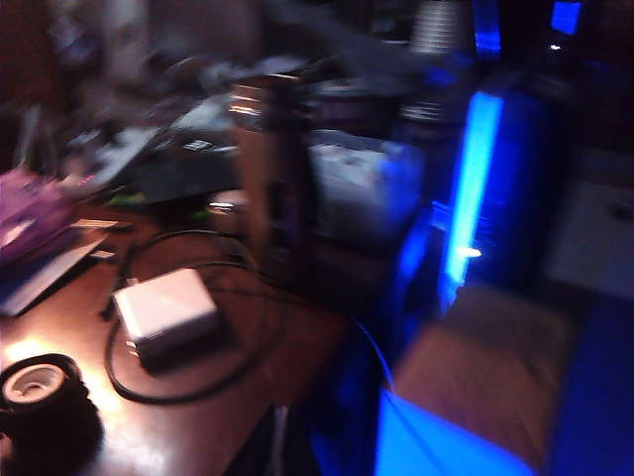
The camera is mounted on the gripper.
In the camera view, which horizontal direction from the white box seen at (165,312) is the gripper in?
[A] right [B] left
[A]
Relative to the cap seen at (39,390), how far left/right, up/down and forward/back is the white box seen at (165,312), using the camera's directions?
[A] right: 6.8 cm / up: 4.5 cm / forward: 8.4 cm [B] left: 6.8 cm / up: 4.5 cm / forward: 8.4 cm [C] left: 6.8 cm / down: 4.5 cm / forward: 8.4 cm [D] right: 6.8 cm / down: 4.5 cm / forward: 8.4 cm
[A]
